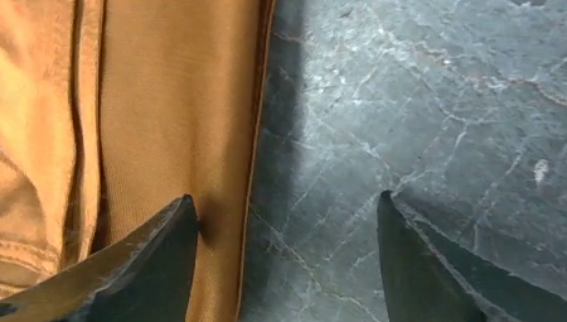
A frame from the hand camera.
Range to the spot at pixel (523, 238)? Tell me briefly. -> Roughly 0.139 m from the viewpoint.
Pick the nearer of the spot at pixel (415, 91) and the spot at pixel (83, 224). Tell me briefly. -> That's the spot at pixel (415, 91).
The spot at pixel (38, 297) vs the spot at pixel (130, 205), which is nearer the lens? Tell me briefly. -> The spot at pixel (38, 297), it seems.
